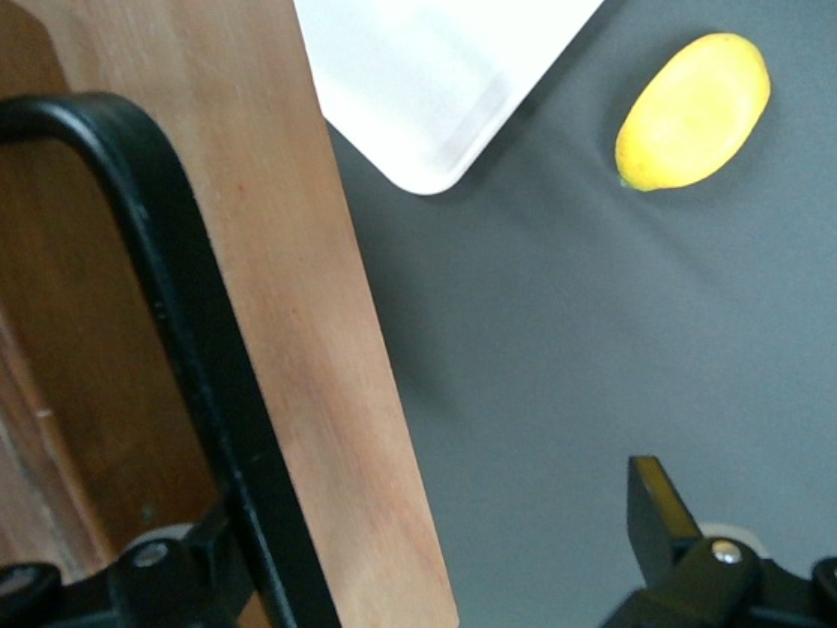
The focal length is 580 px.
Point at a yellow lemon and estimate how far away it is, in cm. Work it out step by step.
Pixel: (694, 111)
Edges: (650, 81), (736, 153)
Apparent size = √((736 − 650)² + (153 − 81)²) = 112 px
True size ≈ 5.4 cm
Distance = focal length × true size ÷ apparent size = 580 × 5.4 ÷ 112 = 28.0 cm
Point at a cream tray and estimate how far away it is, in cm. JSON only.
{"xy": [451, 12], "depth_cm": 32.9}
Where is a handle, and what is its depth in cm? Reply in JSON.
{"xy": [166, 283], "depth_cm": 9.4}
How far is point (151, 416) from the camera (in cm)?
13.1
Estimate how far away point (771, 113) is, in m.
0.30
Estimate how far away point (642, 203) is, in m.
0.33
